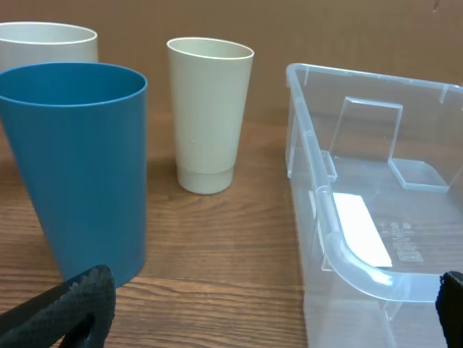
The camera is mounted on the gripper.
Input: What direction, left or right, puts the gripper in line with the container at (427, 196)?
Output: Right.
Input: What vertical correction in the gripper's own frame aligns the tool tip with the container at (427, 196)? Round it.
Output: Down 17 centimetres.
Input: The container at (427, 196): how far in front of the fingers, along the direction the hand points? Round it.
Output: 32 centimetres.
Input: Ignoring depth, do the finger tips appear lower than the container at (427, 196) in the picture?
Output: Yes.
